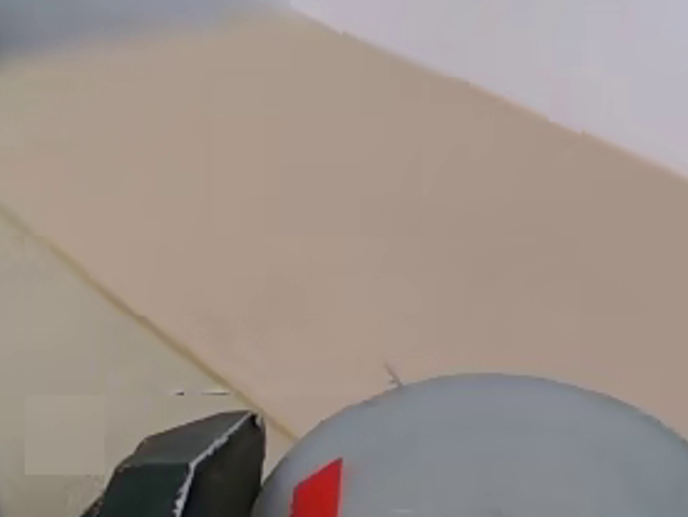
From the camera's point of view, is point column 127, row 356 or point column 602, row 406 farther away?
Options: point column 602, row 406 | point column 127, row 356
point column 127, row 356
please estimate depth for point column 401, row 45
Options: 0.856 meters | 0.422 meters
0.856 meters
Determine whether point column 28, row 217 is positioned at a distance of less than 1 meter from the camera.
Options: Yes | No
Yes
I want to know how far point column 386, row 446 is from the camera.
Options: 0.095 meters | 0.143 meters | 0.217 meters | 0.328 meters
0.095 meters
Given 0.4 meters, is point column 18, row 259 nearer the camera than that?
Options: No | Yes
No
